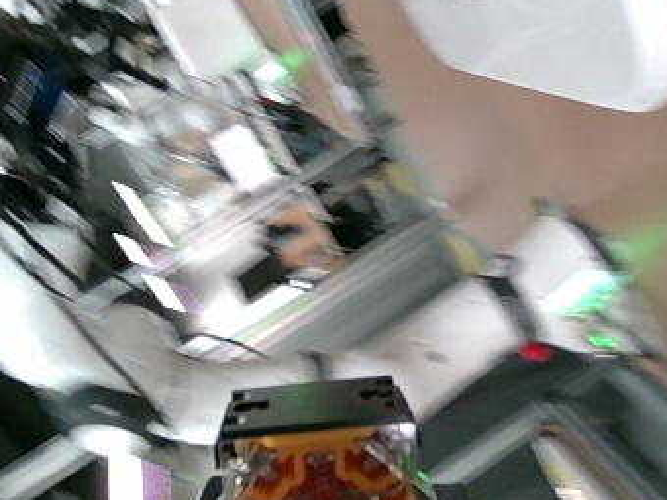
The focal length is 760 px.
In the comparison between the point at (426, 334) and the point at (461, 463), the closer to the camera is the point at (426, 334).
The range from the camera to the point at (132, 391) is 69 centimetres.
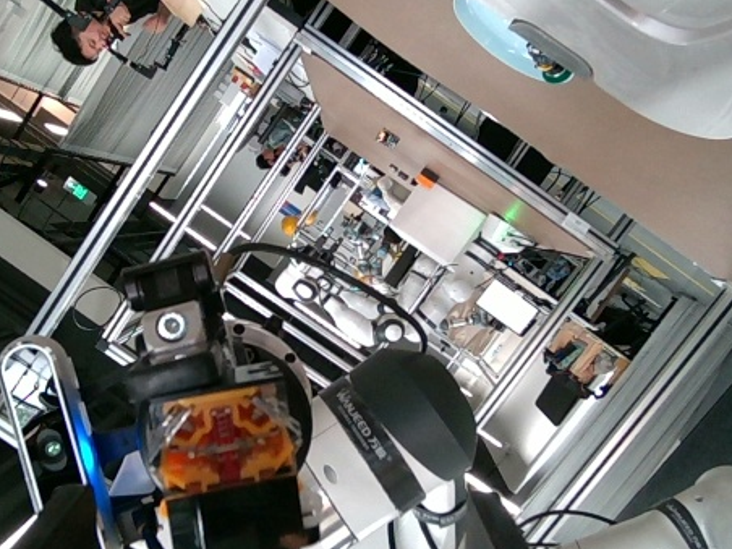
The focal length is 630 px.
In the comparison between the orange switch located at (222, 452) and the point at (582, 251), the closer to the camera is the orange switch located at (222, 452).
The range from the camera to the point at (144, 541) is 29 centimetres.
